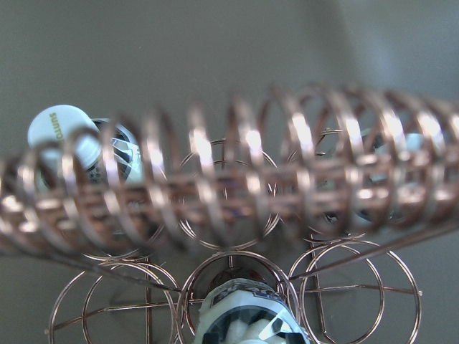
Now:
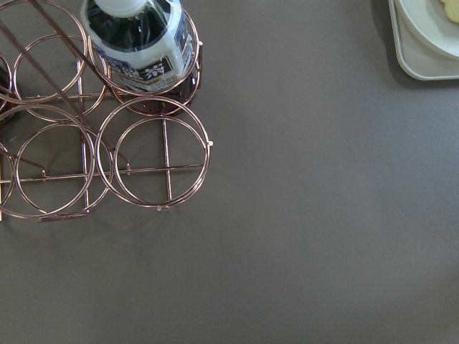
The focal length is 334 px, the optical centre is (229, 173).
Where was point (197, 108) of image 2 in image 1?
hidden
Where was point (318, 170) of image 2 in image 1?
out of view
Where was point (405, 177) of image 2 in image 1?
out of view
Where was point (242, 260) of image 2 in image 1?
out of view
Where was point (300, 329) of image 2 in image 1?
out of view
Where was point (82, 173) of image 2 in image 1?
hidden
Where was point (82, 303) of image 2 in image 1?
out of view
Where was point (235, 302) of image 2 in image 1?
out of view
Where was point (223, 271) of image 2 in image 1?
out of view
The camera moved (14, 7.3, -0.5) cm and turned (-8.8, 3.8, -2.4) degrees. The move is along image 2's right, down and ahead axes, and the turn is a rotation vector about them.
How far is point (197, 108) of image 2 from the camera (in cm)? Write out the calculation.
Match in image 1: hidden, so can't triangulate
Depth ≈ 38.1 cm
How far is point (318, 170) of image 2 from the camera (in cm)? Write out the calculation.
Match in image 1: out of view, so can't triangulate
Depth ≈ 38.7 cm
